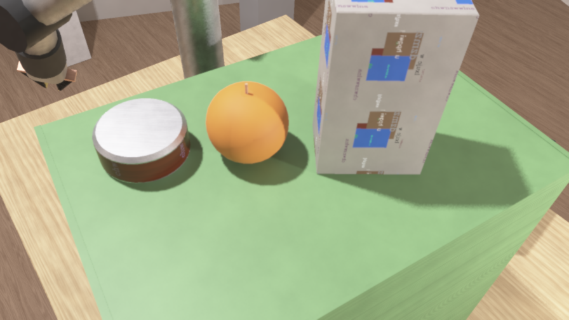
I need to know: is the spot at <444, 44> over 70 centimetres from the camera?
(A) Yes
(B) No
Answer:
B
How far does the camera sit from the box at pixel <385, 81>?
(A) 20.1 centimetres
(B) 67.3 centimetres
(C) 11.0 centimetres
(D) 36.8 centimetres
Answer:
D
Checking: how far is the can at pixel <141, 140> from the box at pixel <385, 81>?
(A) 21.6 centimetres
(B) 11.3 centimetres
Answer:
A
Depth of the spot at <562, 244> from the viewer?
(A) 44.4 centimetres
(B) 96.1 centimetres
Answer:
B
